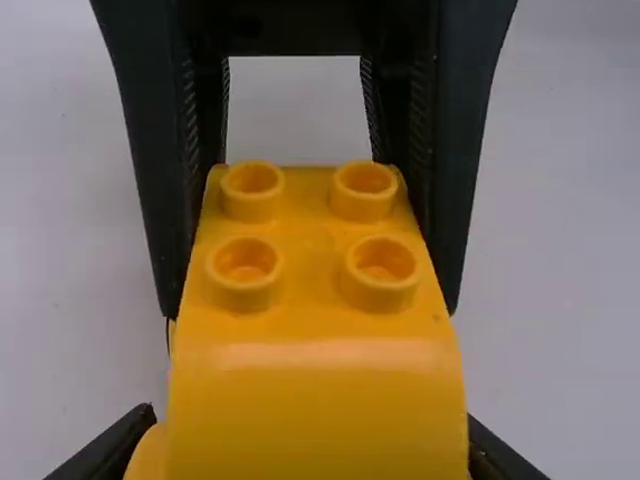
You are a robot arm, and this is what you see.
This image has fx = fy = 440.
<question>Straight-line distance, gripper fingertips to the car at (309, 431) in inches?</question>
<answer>1.9</answer>
